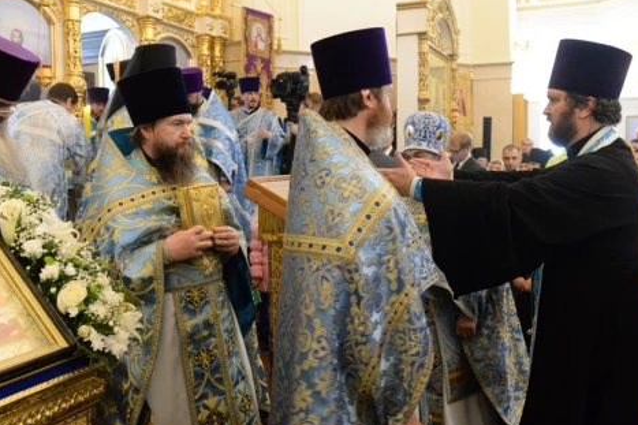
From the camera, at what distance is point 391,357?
1774 mm

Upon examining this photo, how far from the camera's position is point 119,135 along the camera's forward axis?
2.64 m

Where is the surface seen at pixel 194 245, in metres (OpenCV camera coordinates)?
(-0.45, 0.12, 2.38)

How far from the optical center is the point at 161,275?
2.38 meters

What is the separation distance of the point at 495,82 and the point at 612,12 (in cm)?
583

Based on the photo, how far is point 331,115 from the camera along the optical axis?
2.07m

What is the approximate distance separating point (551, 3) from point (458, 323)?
18.3 meters

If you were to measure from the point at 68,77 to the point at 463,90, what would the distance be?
27.1ft

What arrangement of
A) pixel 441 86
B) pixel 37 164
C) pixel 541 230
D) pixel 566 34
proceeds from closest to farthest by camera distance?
pixel 541 230, pixel 37 164, pixel 441 86, pixel 566 34

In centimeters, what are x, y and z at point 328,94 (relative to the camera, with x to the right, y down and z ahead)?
(3, -38, 209)

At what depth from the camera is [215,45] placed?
11.8 m

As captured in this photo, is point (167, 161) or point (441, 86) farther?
point (441, 86)

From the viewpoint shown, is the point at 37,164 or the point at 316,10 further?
the point at 316,10

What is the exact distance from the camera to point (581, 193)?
235 cm

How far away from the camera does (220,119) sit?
17.3 feet

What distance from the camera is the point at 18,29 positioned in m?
8.27

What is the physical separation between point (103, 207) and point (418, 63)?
26.6ft

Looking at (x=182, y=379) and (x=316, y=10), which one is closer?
(x=182, y=379)

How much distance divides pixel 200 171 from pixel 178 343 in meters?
0.70

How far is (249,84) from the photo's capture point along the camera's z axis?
7.01 meters

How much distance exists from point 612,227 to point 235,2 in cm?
1080

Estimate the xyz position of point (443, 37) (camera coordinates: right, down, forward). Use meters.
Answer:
(2.21, -3.10, 11.49)

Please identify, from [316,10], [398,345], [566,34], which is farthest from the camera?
[566,34]
